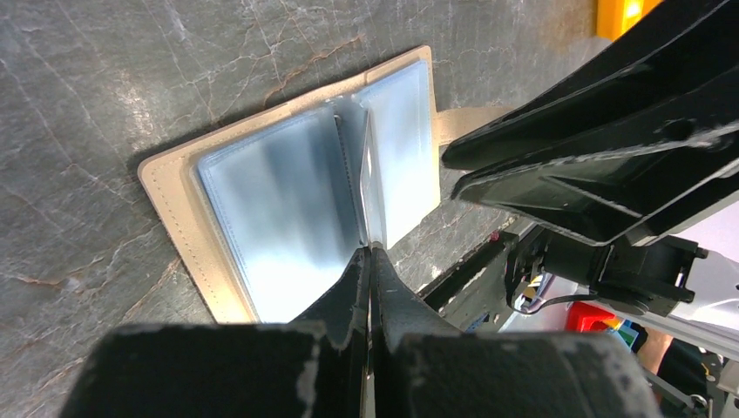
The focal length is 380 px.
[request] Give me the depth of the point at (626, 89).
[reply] approx. 15.3 cm
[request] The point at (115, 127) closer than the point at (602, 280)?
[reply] yes
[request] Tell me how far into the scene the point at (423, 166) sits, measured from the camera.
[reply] approx. 22.8 cm
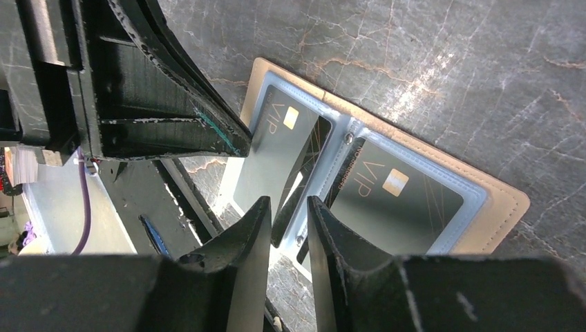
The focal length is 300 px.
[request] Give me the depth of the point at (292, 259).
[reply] approx. 19.3 cm
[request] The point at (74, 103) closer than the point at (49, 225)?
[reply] yes
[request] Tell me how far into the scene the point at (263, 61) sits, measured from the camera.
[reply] approx. 18.5 cm
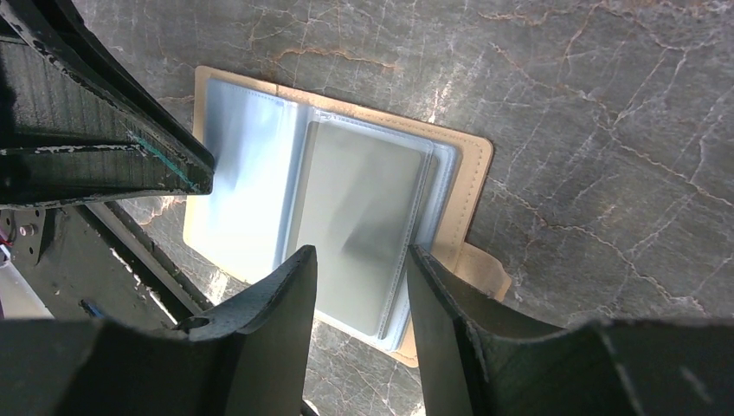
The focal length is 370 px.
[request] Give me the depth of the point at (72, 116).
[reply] approx. 14.4 cm
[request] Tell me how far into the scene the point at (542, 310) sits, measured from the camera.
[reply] approx. 14.1 cm
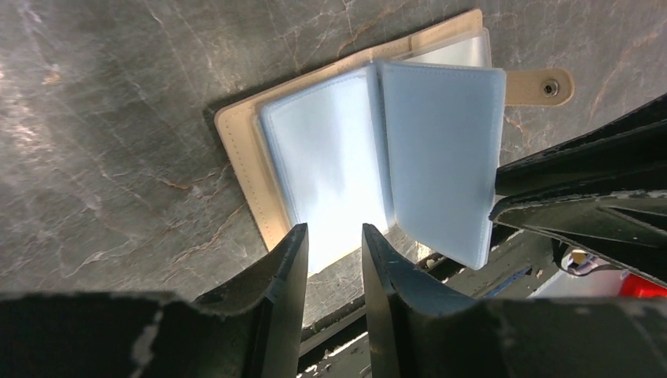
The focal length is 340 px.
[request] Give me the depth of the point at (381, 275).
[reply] approx. 9.0 cm
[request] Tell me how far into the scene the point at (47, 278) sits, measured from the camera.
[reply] approx. 12.2 cm
